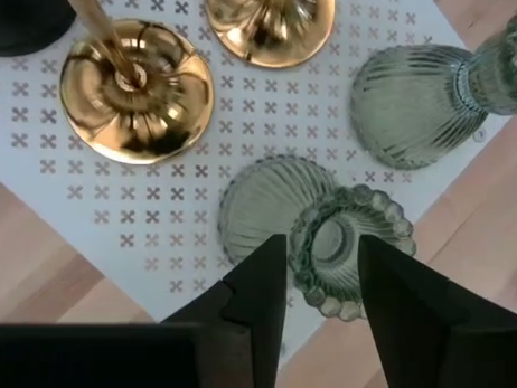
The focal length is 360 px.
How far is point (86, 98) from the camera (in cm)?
16.4
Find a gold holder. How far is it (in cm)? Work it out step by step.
Pixel: (271, 19)
Endpoints: (210, 26), (331, 26)
Size in pixels = 331 - 210 = 121 px
Actual size ~ 6.2 cm
Depth = focal length * actual size / size in pixels = 360 * 6.2 / 121 = 18.4 cm
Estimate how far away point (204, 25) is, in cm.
18.5
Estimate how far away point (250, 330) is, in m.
0.06
